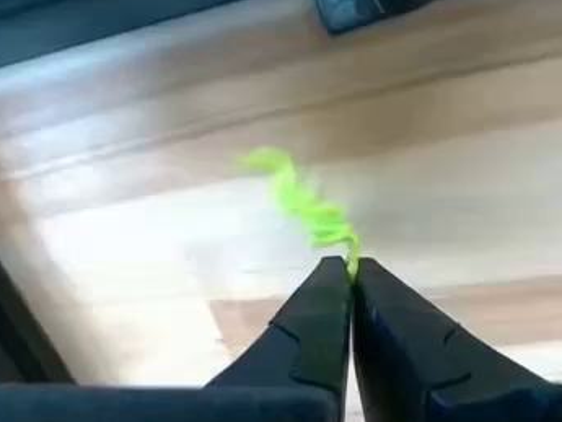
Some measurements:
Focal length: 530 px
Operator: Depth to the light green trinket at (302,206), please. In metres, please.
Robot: 0.11 metres
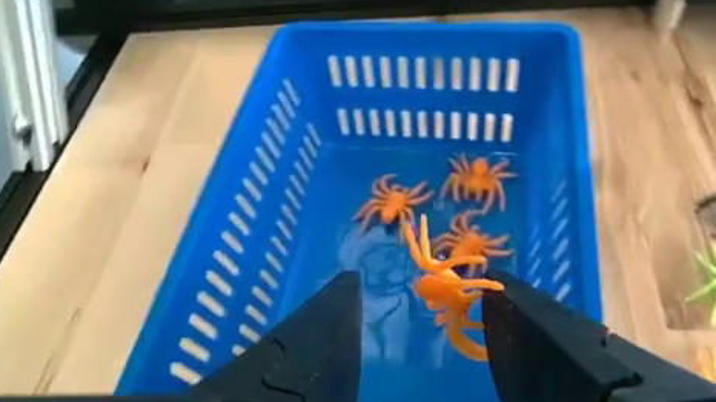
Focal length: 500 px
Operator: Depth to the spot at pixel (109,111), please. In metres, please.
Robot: 0.28 metres
